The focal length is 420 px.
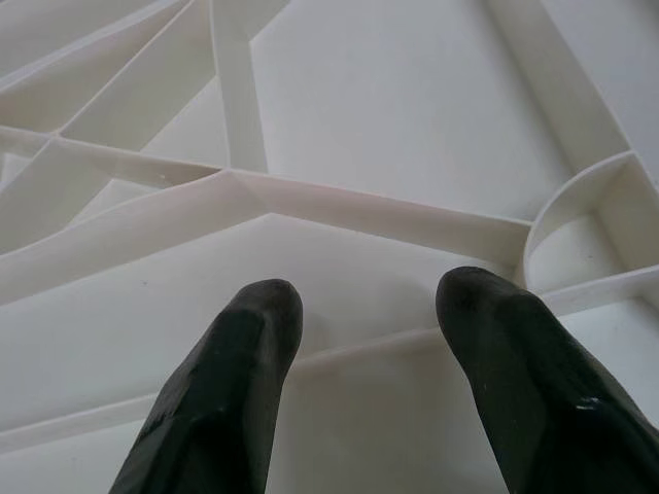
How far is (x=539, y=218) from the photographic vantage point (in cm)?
11.1

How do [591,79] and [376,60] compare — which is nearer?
[591,79]

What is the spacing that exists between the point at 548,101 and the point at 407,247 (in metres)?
0.07

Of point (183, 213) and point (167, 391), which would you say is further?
point (183, 213)

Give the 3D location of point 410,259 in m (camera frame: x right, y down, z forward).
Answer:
(0.024, 0.004, 0.130)

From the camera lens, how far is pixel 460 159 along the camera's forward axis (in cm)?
13.6

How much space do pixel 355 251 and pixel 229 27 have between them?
12.0 centimetres

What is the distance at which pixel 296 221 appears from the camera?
0.15 m

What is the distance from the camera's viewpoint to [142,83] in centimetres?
17.3

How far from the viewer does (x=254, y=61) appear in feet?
0.61

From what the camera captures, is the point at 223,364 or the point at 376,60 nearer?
the point at 223,364

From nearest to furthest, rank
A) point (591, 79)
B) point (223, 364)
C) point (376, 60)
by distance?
point (223, 364) < point (591, 79) < point (376, 60)

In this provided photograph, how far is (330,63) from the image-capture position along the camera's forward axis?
0.17 meters

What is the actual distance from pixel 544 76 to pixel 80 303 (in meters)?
0.18

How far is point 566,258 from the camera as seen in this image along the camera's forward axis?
0.12m

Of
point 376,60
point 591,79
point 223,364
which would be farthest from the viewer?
point 376,60

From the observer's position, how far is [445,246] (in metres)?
0.13

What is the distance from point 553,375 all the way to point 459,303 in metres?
0.03

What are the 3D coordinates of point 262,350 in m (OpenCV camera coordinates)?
(-0.012, 0.017, 0.069)

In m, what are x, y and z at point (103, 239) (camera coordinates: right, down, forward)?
(-0.084, -0.003, 0.152)

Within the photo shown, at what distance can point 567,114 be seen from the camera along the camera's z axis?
0.12 meters

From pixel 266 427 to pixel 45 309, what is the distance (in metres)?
0.13

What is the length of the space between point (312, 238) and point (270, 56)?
0.09 metres
